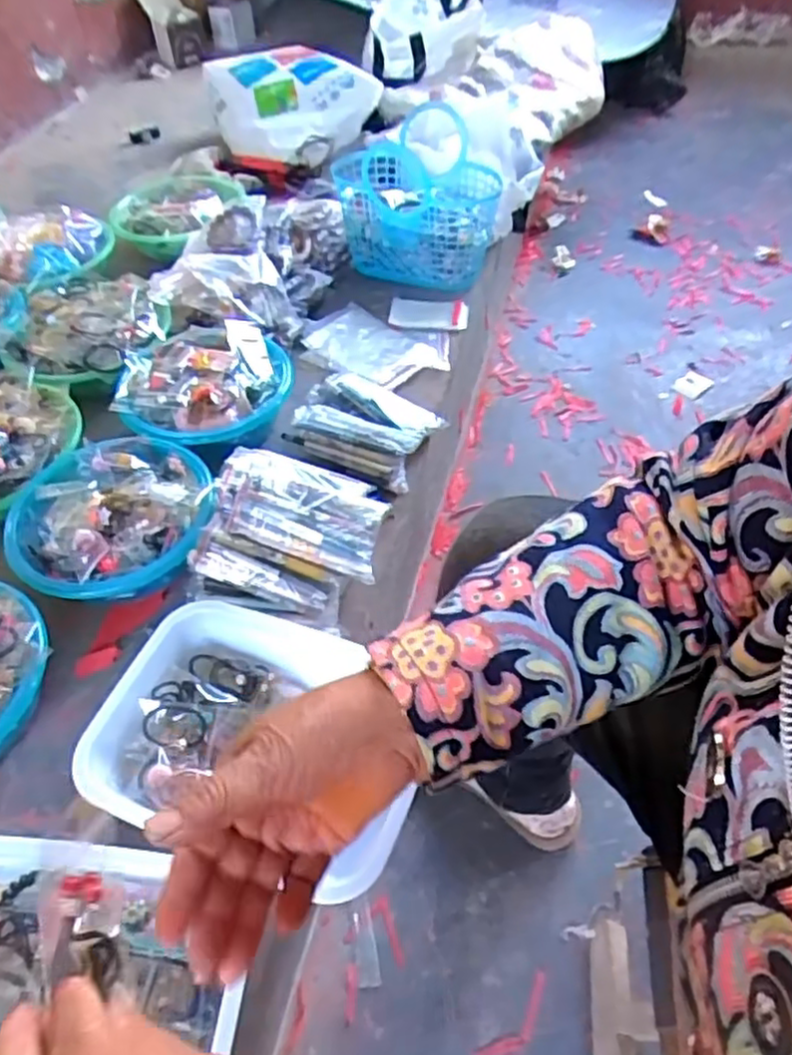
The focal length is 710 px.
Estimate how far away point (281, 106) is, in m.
1.480
